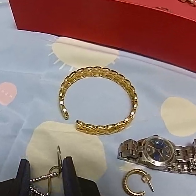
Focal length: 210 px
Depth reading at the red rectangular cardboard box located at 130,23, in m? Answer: 0.165
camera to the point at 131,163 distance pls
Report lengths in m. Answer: 0.128
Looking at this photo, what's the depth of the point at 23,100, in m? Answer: 0.151
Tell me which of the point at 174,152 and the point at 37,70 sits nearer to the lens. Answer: point at 174,152
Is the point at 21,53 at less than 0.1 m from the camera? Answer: Nope.
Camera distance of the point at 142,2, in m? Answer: 0.257
